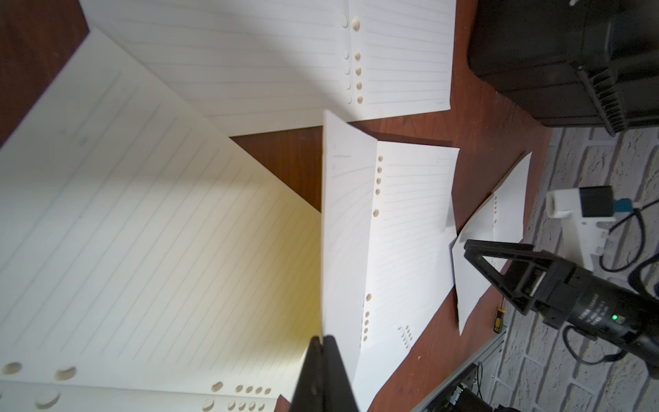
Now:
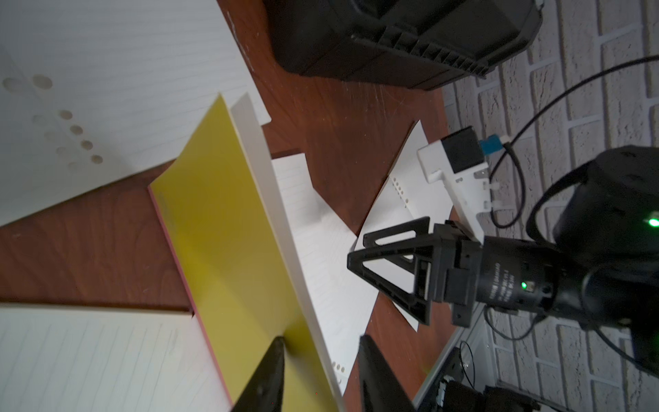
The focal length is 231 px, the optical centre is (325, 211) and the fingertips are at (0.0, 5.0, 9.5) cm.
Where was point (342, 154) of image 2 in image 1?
[473, 159]
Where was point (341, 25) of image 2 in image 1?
[577, 53]
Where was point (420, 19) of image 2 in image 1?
[624, 72]
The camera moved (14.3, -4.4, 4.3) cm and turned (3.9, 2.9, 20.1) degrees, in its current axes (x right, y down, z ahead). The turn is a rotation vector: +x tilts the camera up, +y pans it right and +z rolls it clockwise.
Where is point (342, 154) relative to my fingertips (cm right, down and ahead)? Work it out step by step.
In image 1: (473, 159)
Lens distortion: small
Without the rotation = (473, 159) rotated by (-3.9, -2.9, -20.1) degrees = (432, 133)
Disparity in x = 432 - 342 = 90 px
Pixels from centre = 432 - 325 = 107 px
Depth = (focal length * move right - pixels from centre * move ahead) / disparity = (231 * 14.3 - 107 * 4.3) / 90 = (3303.3 - 460.1) / 90 = 2843.2 / 90 = 31.6 cm
Right of the camera ≈ 2.3 cm
Down from the camera ≈ -7.3 cm
Offset = (right, down, depth) - fingertips = (2.3, -7.3, 31.6) - (0.0, 5.0, 9.5) = (2.3, -12.3, 22.1) cm
Between the fingers? no
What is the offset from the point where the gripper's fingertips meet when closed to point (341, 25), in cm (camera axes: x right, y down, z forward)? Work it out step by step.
In image 1: (577, 53)
Lens distortion: small
Without the rotation = (577, 53) rotated by (-3.9, -2.9, -20.1) degrees = (482, 15)
Disparity in x = 482 - 341 = 141 px
Pixels from centre = 482 - 325 = 157 px
Depth = (focal length * move right - pixels from centre * move ahead) / disparity = (231 * 14.3 - 157 * 4.3) / 141 = (3303.3 - 675.1) / 141 = 2628.2 / 141 = 18.6 cm
Right of the camera ≈ 1.3 cm
Down from the camera ≈ -14.1 cm
Offset = (right, down, depth) - fingertips = (1.3, -14.1, 18.6) - (0.0, 5.0, 9.5) = (1.3, -19.1, 9.1) cm
Between the fingers? no
